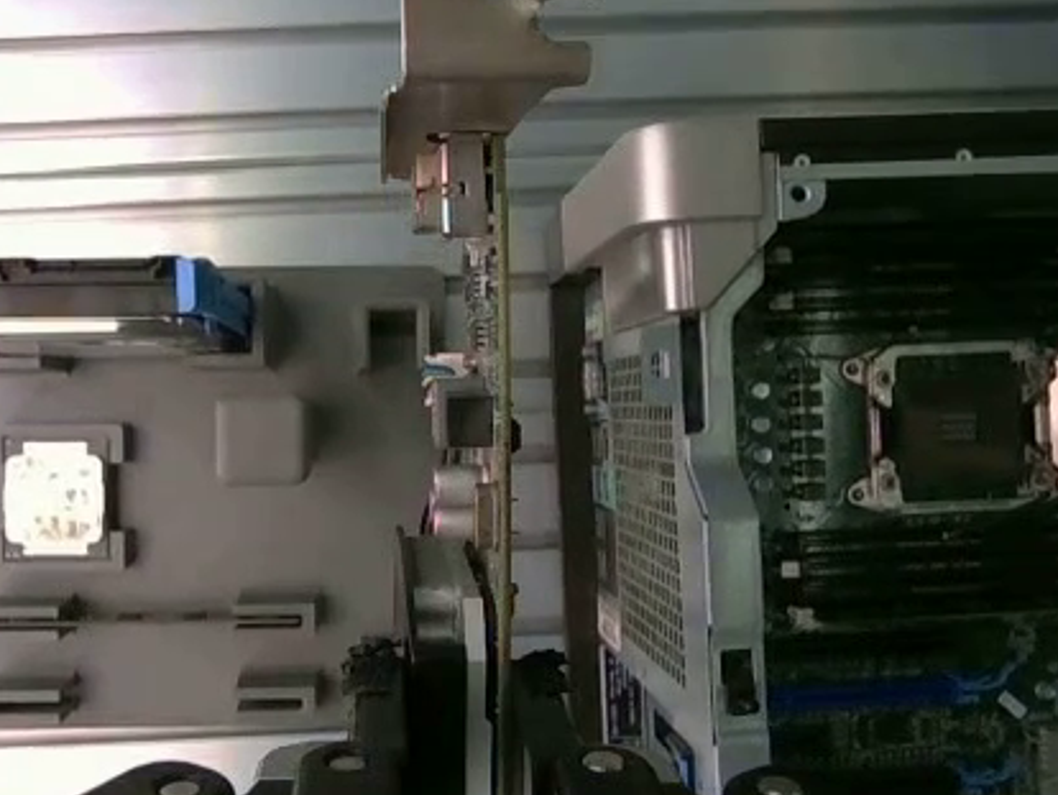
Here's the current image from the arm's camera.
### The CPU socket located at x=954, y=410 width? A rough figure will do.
About 8 centimetres.

